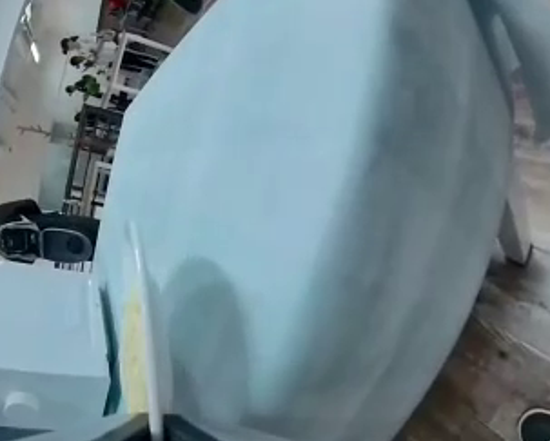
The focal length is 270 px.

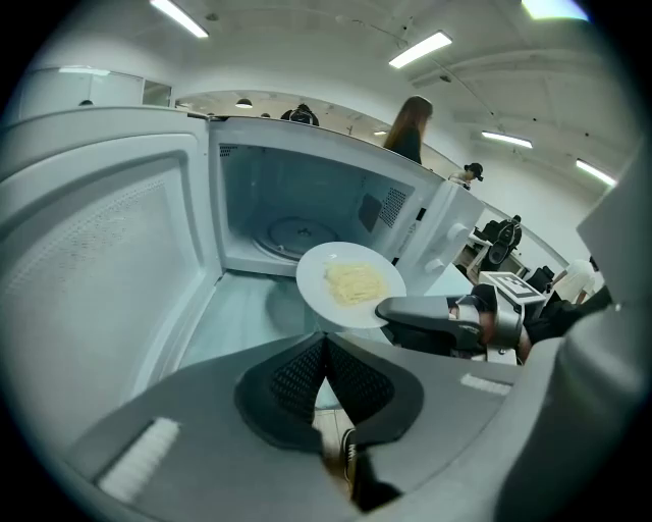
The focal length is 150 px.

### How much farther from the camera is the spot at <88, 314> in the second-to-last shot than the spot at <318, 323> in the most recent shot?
0.058 metres

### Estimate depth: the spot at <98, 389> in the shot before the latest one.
0.207 metres

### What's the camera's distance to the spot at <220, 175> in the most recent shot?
0.169 metres

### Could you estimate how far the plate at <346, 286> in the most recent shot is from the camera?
0.188 metres

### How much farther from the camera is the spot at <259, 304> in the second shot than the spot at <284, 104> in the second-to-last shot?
0.110 metres

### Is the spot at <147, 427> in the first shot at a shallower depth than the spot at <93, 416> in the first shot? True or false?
true

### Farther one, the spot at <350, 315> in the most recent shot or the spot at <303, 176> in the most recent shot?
the spot at <303, 176> in the most recent shot

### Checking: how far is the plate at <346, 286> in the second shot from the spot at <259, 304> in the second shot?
0.155 metres

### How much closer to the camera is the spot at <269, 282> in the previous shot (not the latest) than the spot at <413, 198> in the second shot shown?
0.099 metres

